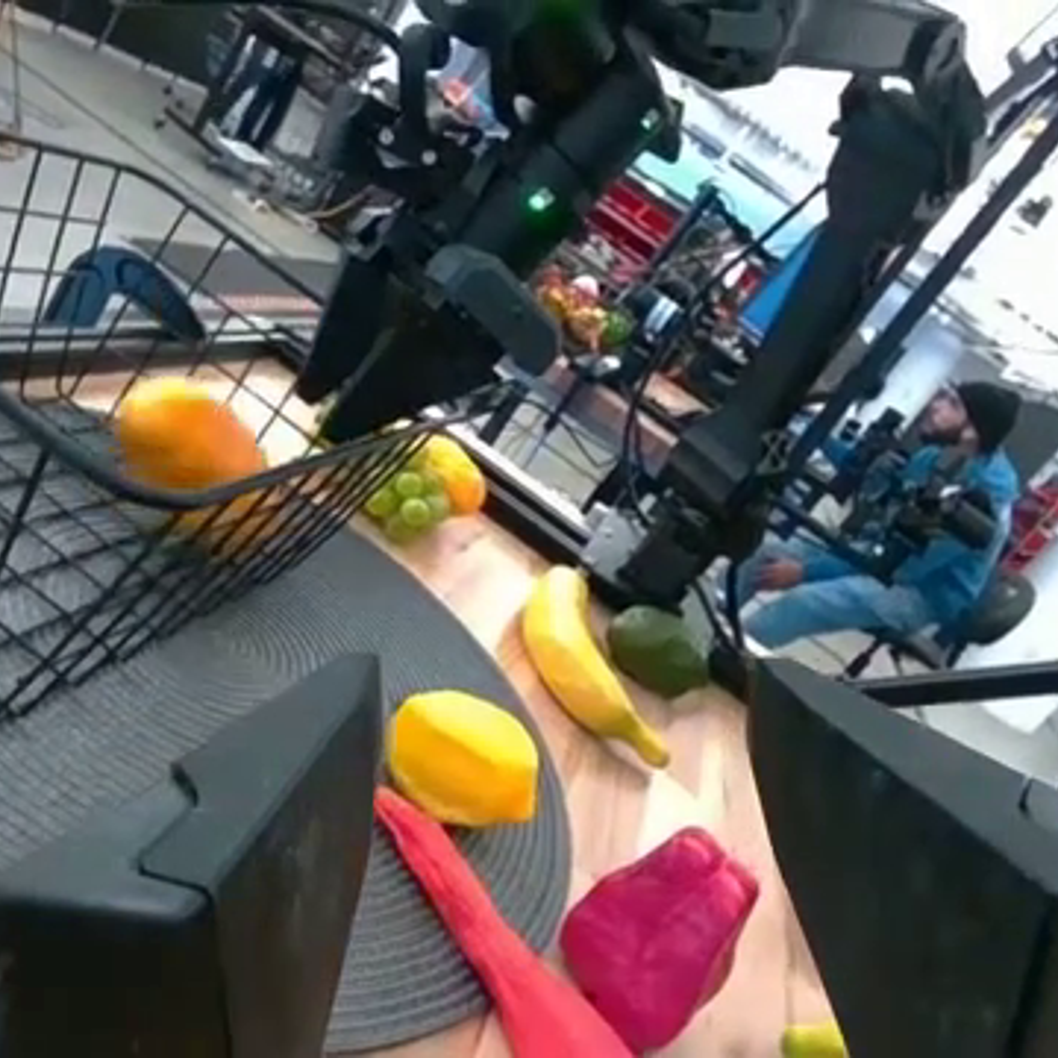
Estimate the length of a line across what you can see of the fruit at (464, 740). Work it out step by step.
Real size: about 5.4 cm
Edges: (464, 695), (464, 824)
Apparent size = 824 - 695 = 129 px
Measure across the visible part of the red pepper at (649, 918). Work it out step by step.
Real size: about 5.6 cm
Edges: (608, 877), (718, 987)
Apparent size = sqrt((718 - 608)^2 + (987 - 877)^2) = 156 px
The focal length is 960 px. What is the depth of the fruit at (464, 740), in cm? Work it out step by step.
Depth = focal length * real size / apparent size = 960 * 5.4 / 129 = 40.2 cm
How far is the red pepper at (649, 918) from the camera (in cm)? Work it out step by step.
Depth = focal length * real size / apparent size = 960 * 5.6 / 156 = 34.5 cm
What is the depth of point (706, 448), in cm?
74.8
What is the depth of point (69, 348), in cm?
54.7
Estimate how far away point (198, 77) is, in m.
4.141
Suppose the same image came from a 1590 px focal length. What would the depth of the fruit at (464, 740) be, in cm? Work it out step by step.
Depth = focal length * real size / apparent size = 1590 * 5.4 / 129 = 66.6 cm
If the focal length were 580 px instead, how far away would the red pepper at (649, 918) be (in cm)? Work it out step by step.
Depth = focal length * real size / apparent size = 580 * 5.6 / 156 = 20.8 cm
